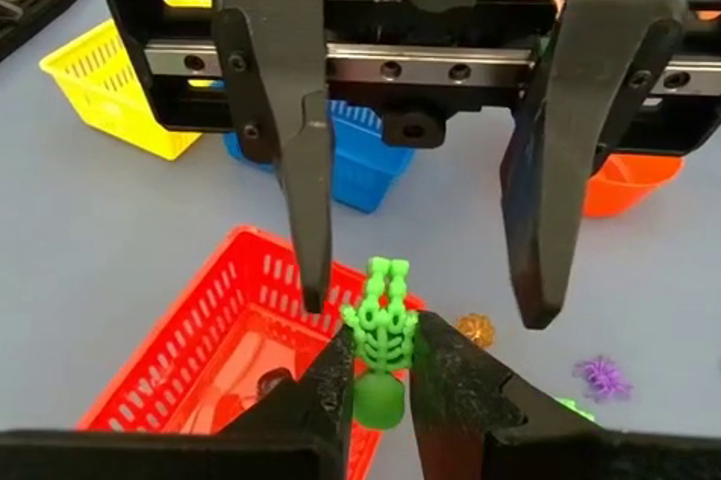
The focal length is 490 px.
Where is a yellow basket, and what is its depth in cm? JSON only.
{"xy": [88, 65], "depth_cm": 38.4}
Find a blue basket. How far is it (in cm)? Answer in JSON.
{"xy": [358, 162], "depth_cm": 31.7}
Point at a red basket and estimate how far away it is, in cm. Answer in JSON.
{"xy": [237, 327], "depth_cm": 29.3}
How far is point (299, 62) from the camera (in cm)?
12.4
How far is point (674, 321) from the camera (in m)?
0.326
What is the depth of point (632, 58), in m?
0.118
